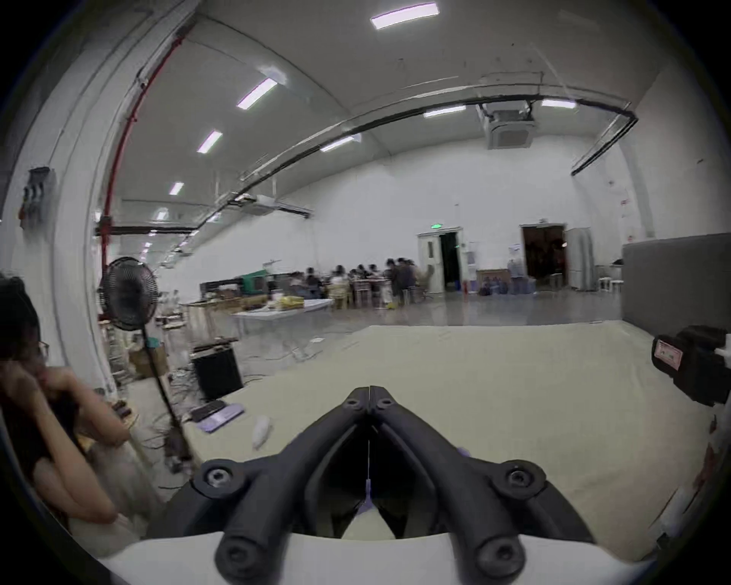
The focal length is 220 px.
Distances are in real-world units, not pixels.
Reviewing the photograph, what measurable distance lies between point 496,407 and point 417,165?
8.071 m

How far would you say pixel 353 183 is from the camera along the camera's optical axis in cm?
794.3

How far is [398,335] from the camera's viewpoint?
54.05 inches

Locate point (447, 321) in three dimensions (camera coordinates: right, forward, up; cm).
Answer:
(144.6, 366.5, -49.9)

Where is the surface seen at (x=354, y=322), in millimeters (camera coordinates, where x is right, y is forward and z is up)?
(-223, 4287, -582)

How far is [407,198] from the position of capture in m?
7.115

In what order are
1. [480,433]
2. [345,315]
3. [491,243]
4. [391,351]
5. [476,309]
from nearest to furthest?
[480,433] < [391,351] < [476,309] < [345,315] < [491,243]

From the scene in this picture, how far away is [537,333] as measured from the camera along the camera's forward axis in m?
1.006

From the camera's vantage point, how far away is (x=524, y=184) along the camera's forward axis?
5237 mm

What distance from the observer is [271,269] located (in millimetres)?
10548

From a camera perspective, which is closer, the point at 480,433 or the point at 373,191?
the point at 480,433

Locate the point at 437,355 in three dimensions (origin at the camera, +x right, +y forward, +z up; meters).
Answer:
(0.346, 0.981, -0.302)

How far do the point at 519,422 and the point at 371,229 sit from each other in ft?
26.068

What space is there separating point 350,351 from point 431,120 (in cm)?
697.0

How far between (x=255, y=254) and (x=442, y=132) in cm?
1073.6

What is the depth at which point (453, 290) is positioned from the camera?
23.521 ft

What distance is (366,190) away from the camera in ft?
25.370

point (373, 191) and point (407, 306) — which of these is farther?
point (373, 191)

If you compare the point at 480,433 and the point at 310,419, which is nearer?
the point at 480,433

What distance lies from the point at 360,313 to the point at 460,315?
7.385 feet

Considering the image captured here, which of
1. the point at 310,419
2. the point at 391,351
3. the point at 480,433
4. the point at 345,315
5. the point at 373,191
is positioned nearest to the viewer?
the point at 480,433

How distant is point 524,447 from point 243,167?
884.6 centimetres

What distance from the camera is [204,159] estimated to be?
4842 mm
